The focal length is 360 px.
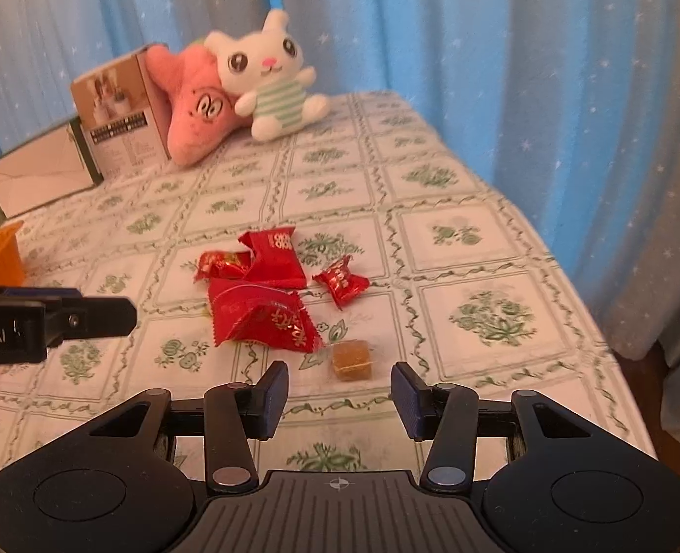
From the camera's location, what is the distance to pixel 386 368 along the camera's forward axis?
0.661 ft

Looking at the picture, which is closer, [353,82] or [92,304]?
[92,304]

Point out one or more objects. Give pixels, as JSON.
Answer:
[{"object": "clear-wrapped brown cube candy", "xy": [351, 360]}]

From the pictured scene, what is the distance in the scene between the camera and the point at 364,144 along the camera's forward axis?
1.374ft

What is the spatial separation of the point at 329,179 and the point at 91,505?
1.148 feet

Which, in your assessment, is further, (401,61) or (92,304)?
(401,61)

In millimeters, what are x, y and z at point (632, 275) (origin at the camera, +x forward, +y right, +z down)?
(793, 821, -6)

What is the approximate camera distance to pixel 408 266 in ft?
0.851

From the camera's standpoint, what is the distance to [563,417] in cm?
7.0

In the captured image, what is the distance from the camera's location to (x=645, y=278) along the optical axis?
757 mm

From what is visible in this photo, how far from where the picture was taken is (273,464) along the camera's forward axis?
6.57 inches

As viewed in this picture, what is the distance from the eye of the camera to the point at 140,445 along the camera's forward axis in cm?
6.0

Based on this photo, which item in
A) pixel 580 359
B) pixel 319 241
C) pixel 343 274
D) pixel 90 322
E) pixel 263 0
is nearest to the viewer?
pixel 90 322

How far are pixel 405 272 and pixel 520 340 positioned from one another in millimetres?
93

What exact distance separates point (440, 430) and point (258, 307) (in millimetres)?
142

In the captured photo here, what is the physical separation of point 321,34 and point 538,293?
0.579 meters

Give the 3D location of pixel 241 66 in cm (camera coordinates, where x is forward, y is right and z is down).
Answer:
(40.8, -12.6, -27.2)

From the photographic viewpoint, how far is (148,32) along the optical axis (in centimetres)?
60.7
